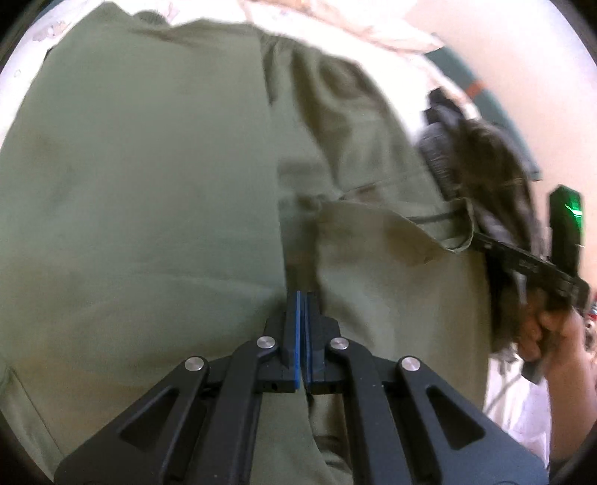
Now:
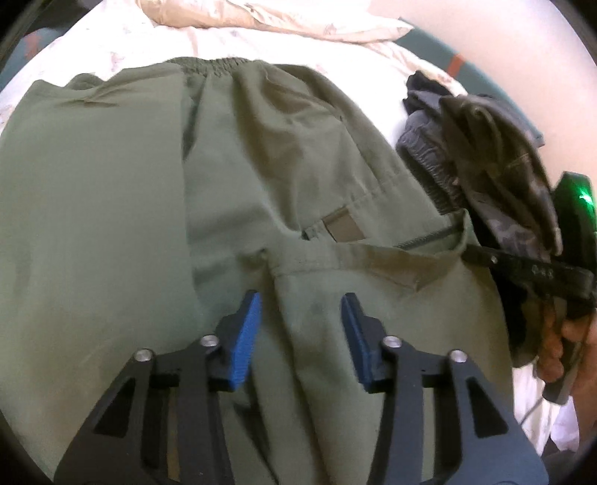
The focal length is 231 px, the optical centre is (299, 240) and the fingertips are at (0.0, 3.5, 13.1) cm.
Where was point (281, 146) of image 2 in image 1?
[337, 123]
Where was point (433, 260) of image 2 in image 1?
[438, 239]
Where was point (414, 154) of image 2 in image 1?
[428, 157]
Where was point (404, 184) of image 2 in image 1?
[420, 177]
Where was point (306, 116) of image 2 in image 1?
[355, 105]
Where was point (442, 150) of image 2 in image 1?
[451, 160]
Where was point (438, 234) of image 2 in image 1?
[444, 216]
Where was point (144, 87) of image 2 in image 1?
[225, 40]
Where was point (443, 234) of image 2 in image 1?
[447, 216]
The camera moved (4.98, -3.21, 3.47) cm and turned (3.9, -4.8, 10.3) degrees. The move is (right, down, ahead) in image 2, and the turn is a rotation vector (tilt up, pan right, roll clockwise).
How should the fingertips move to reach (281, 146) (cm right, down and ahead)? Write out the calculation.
Same point in image 1: (337, 123)
Lens distortion: noticeable, but triangulation still works here
With the camera's turn undone = (337, 123) rotated by (-3.9, 4.8, -10.3) degrees = (336, 134)
Parallax in x = 336 − 281 = 55 px
Pixels from centre = 336 − 299 = 37 px
Depth = (focal length × move right − pixels from centre × move ahead) ÷ parallax = (231 × 4.98 − 37 × 3.47) ÷ 55 = (1150.38 − 128.39) ÷ 55 = 1021.99 ÷ 55 = 18.6 cm
Right of the camera ≈ -1.5 cm
Down from the camera ≈ -8.1 cm
Offset = (right, down, depth) − fingertips = (-1.5, -8.1, 18.6) − (0.0, 3.5, 13.1) = (-1.5, -11.6, 5.5) cm
Between the fingers? no
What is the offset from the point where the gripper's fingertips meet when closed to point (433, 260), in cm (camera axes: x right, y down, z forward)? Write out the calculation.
Same point in image 1: (438, 239)
Lens distortion: too large to triangulate
Depth by eye ≈ 16.9 cm
Right of the camera ≈ 11.2 cm
Down from the camera ≈ 1.7 cm
Offset = (right, down, depth) − fingertips = (11.2, 1.7, 16.9) − (0.0, 3.5, 13.1) = (11.2, -1.8, 3.8) cm
Between the fingers? no
